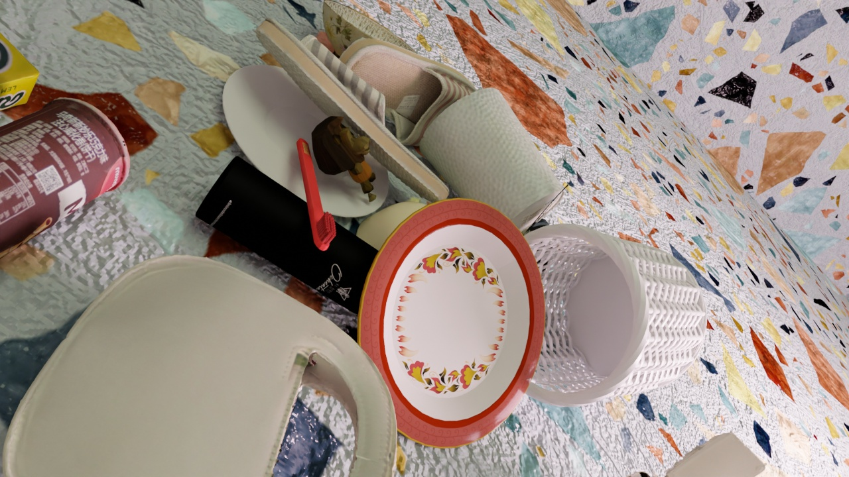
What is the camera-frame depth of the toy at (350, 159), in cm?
63.2
